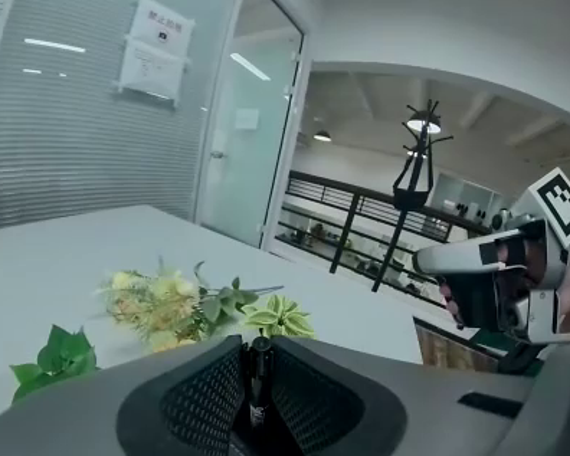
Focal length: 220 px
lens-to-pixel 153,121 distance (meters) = 0.895
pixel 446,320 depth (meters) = 1.933
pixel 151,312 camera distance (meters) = 0.208
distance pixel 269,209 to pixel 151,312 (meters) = 1.965
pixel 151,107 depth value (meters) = 0.861
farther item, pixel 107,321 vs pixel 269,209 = pixel 269,209
